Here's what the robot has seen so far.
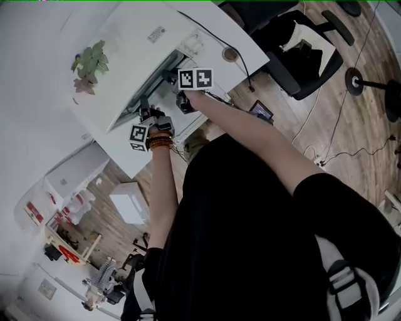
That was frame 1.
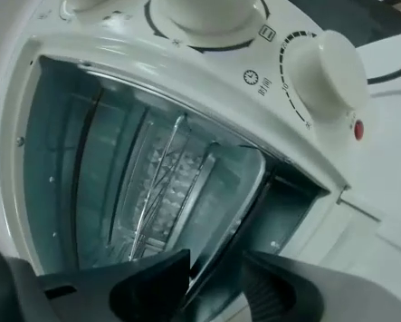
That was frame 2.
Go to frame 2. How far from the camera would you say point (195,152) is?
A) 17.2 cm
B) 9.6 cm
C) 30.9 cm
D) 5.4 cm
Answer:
C) 30.9 cm
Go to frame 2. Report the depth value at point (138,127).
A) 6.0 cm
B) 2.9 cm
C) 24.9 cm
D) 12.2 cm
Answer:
C) 24.9 cm
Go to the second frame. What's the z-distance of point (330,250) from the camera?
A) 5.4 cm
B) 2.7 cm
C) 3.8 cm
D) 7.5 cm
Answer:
A) 5.4 cm
